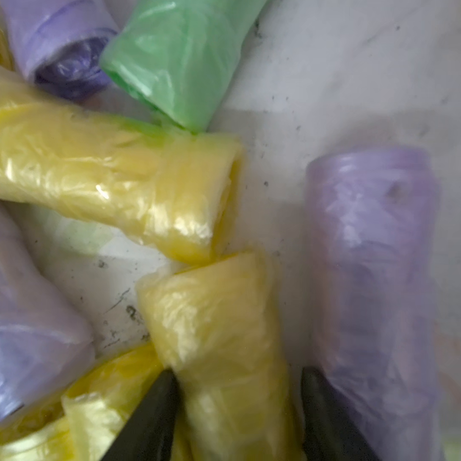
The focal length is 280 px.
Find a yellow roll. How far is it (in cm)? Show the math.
Location: (9, 142)
Endpoints: (63, 214), (93, 112)
Size in the image = √((93 − 63)² + (214 − 112)²) = 106 px
Real size ≈ 3.3 cm
Depth = focal length × real size ÷ size in the image = 280 × 3.3 ÷ 106 = 8.7 cm
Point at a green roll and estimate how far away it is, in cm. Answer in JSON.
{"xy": [173, 56], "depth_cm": 8.3}
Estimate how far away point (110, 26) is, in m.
0.10
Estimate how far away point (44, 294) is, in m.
0.11
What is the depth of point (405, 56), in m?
0.10
